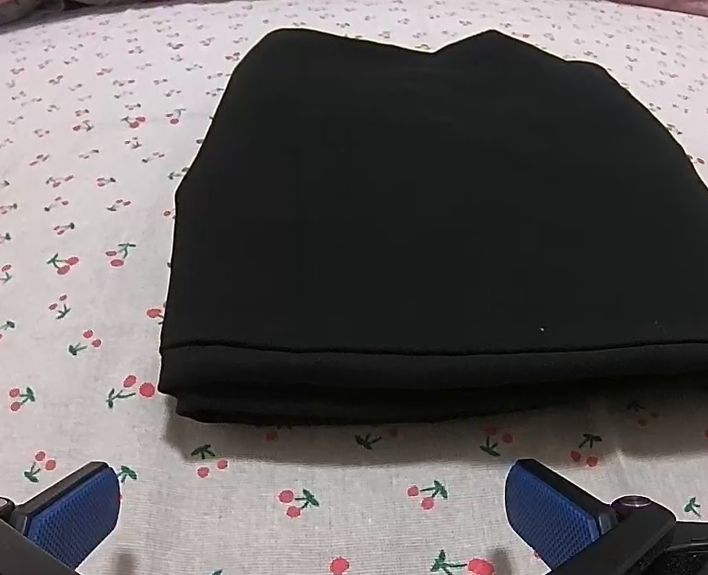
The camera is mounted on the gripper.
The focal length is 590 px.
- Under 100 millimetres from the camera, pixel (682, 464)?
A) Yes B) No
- B
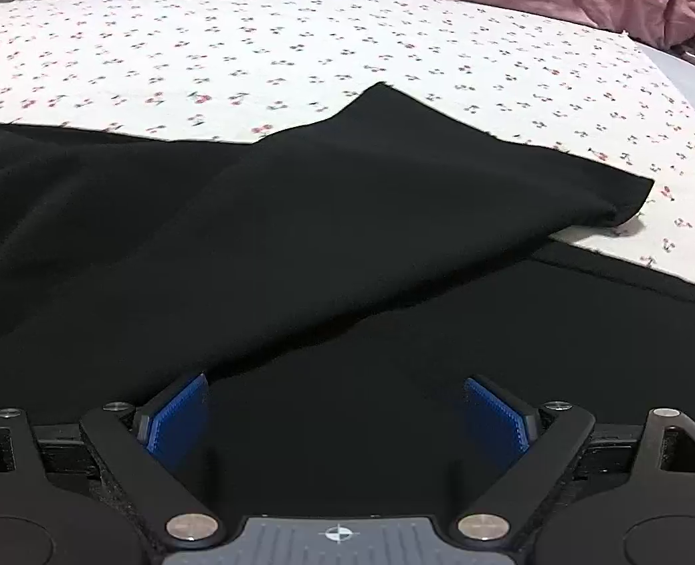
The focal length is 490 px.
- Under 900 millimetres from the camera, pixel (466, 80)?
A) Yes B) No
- A
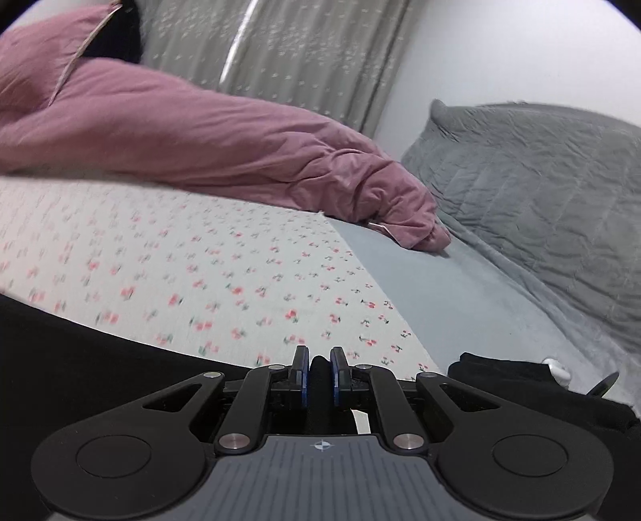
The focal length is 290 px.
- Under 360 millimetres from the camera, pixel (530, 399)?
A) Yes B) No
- A
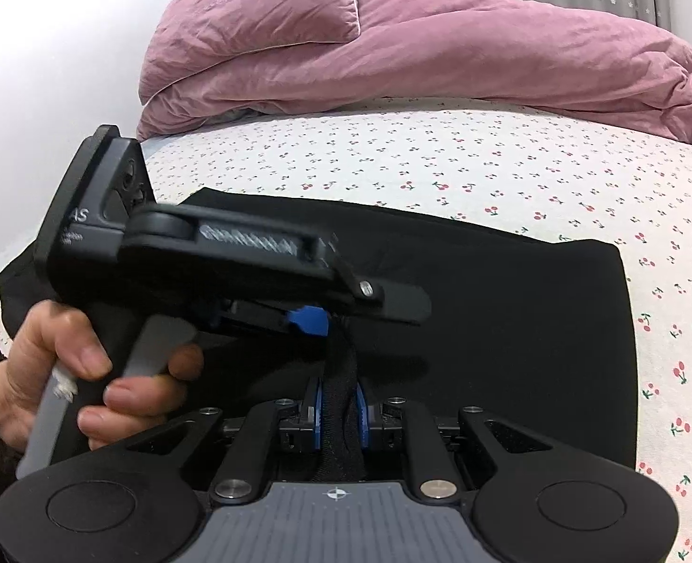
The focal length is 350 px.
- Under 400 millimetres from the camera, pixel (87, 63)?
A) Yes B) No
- B
